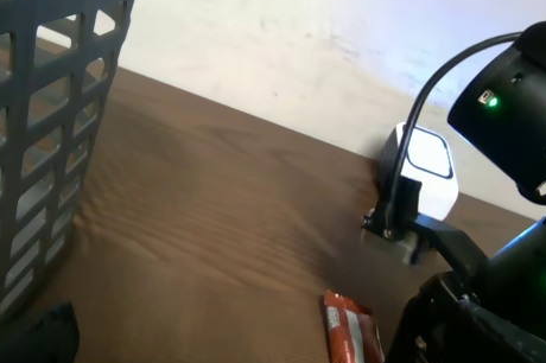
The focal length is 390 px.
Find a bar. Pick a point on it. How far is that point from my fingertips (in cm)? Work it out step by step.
Where the fingertips would meet: pixel (255, 322), depth ≈ 9.5 cm
Bar: pixel (353, 346), depth ≈ 28.8 cm
Ahead = object depth − fingertip depth = 28.8 − 9.5 = 19.3 cm
Right of the fingertips ≈ 7.1 cm
Down from the fingertips ≈ 8.7 cm
Distance = √(ahead² + right² + down²) = √(19.3² + 7.1² + 8.7²) = 22.3 cm
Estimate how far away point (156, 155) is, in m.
0.426
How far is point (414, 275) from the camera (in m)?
0.417
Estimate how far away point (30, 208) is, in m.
0.165
